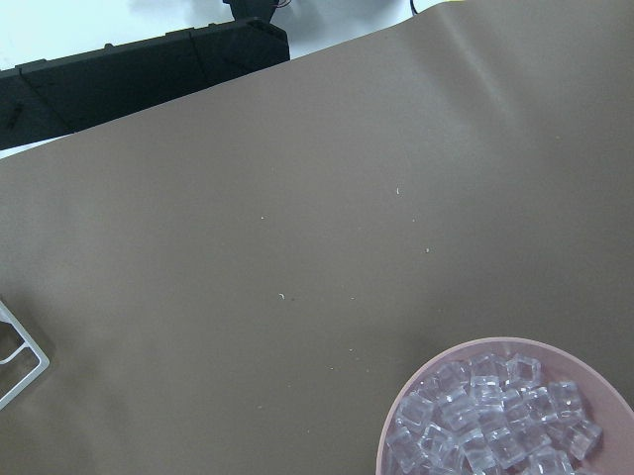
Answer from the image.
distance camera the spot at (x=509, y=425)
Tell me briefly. 36.5 cm, roughly.
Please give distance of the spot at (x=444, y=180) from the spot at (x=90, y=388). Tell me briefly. Somewhere around 40.9 cm.
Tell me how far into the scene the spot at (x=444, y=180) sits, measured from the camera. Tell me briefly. About 49.6 cm from the camera.
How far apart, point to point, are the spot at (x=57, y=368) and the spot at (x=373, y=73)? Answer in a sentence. The distance is about 45.7 cm.
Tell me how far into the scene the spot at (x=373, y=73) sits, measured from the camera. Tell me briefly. 53.9 cm or so.
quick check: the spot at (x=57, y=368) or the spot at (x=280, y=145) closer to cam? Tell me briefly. the spot at (x=57, y=368)
